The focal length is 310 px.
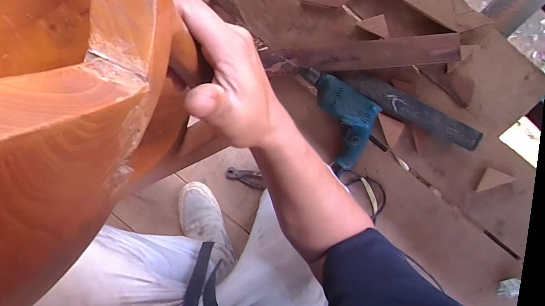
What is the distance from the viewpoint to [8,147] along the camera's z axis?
9.4 cm

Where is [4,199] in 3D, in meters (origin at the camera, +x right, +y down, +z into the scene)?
(-0.088, 0.015, 0.102)

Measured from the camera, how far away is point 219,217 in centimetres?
77.6

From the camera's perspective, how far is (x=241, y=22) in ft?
2.647

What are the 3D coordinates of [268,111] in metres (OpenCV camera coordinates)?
(-0.003, -0.033, 0.249)

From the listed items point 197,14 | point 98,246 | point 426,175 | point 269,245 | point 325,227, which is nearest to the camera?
point 197,14

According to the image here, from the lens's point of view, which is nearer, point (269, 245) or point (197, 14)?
point (197, 14)

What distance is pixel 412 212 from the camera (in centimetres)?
74.5

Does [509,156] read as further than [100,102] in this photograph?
Yes

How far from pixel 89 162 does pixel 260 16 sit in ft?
2.455

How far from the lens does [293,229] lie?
0.359m

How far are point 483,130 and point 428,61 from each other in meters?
0.214

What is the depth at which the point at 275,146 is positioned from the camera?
0.886ft

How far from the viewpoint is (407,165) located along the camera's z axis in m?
0.742

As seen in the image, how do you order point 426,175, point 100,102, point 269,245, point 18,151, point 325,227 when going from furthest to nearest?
point 426,175 > point 269,245 > point 325,227 > point 100,102 > point 18,151

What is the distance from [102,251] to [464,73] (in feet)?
2.559

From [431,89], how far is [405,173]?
20.7cm

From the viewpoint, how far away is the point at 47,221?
0.134 m

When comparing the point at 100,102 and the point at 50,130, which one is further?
the point at 100,102

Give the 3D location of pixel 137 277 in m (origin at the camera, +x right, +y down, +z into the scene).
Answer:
(-0.193, 0.179, 0.448)

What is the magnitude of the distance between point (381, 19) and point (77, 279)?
2.569 feet

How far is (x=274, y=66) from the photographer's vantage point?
2.534ft

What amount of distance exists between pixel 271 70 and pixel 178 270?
19.51 inches
